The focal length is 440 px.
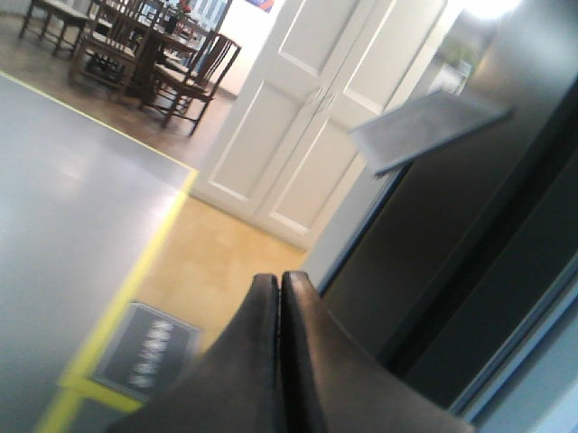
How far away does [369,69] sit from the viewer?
271.9 cm

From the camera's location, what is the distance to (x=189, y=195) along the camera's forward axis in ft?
9.83

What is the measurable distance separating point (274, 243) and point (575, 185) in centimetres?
272.1

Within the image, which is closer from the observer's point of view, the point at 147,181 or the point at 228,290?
the point at 228,290

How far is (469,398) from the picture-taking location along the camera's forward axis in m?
0.33

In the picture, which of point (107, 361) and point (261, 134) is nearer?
point (107, 361)

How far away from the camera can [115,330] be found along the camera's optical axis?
153.7cm

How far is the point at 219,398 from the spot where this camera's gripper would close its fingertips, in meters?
0.06

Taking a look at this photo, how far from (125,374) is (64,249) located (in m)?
0.66

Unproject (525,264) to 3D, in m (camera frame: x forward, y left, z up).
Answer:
(0.308, -0.169, -0.048)

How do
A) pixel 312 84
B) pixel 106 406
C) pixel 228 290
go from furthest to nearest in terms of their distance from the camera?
pixel 312 84 → pixel 228 290 → pixel 106 406

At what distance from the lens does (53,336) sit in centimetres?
138.7

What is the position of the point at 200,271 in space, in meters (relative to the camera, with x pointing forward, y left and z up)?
(2.166, 0.383, -0.372)

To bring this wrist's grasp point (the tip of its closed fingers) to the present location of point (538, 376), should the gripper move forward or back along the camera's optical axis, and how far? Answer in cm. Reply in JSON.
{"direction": "forward", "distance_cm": 16.8}

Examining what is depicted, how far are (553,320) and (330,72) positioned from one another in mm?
2609

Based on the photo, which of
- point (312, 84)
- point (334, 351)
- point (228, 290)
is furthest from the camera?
point (312, 84)

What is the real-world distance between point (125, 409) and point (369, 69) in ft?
7.31

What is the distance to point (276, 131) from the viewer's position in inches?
114.18

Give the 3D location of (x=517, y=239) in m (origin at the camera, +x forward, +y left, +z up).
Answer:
(0.323, -0.171, -0.032)

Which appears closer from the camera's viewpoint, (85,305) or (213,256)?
(85,305)

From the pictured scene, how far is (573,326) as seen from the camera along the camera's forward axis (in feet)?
0.91

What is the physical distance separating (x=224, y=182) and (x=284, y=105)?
0.66m

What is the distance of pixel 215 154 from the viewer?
2.96m

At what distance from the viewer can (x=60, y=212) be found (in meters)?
2.04

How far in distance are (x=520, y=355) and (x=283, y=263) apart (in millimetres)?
2500

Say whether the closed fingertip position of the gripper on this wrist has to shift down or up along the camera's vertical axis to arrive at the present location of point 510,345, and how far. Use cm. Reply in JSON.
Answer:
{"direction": "down", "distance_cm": 7.1}

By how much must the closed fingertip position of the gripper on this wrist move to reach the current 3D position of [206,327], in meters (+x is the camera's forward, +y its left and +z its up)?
(1.684, 0.293, -0.502)
